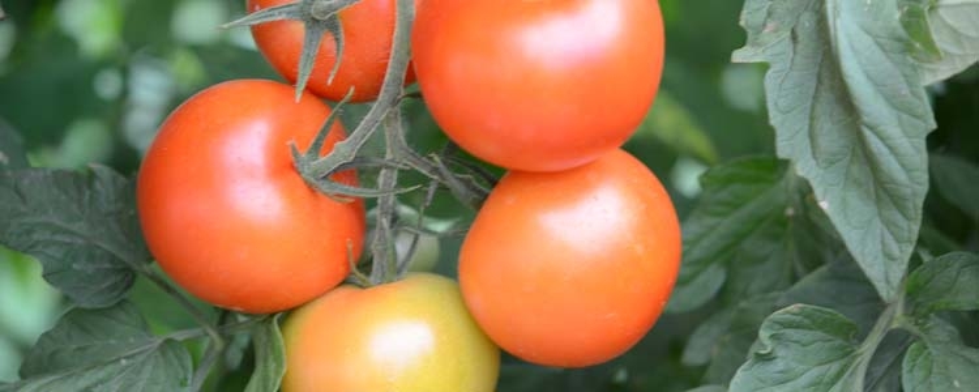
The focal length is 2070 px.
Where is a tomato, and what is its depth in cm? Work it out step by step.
Position in the image: (244, 200)
Edge pixels: (195, 96), (294, 305)
Size in the image = √((294 - 195)² + (305 - 96)²) = 231 px
Actual size ≈ 6.9 cm
Distance = focal length × actual size / size in the image = 2070 × 6.9 / 231 = 61.8 cm
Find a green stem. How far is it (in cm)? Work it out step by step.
Position in the image: (387, 207)
Edge pixels: (381, 282), (394, 107)
Size in the image = √((394 - 381)² + (282 - 107)²) = 175 px
Actual size ≈ 5.4 cm
Distance = focal length × actual size / size in the image = 2070 × 5.4 / 175 = 63.9 cm
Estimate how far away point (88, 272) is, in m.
0.69
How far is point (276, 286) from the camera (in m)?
0.62
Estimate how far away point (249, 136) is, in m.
0.61
